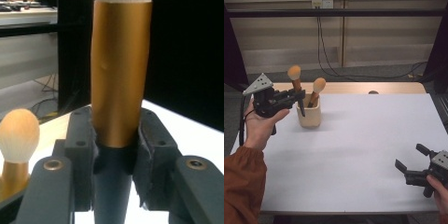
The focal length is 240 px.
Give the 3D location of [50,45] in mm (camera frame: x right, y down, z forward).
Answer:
(-479, -512, 1810)

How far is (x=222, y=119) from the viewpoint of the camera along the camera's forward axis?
0.98 meters

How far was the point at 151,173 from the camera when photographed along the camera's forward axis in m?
0.08

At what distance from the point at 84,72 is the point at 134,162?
58.12 inches

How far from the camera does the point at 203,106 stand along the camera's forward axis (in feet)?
3.34

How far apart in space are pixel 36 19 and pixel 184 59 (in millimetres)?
1026

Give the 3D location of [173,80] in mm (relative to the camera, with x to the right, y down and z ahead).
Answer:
(266, -140, 1074)

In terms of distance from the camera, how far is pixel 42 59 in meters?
1.79

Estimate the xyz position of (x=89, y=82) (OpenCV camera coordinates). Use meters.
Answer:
(-0.156, -0.197, 1.577)

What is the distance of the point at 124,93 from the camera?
83 mm

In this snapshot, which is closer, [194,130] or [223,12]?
[194,130]

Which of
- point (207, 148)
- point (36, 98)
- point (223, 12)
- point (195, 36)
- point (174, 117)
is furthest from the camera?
point (36, 98)

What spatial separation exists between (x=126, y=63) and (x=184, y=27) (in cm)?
100.2

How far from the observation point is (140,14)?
0.246 ft

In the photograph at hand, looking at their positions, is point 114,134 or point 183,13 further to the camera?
point 183,13

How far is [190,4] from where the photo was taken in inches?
37.17

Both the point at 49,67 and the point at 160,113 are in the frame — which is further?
the point at 49,67

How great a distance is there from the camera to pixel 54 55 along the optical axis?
1892 mm

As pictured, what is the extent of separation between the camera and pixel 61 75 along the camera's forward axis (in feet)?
4.79

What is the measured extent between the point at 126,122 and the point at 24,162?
0.552 feet

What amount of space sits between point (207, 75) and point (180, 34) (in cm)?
20.1

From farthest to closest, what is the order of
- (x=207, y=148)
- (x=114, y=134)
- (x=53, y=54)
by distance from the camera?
1. (x=53, y=54)
2. (x=207, y=148)
3. (x=114, y=134)

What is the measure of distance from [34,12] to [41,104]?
76.9 cm
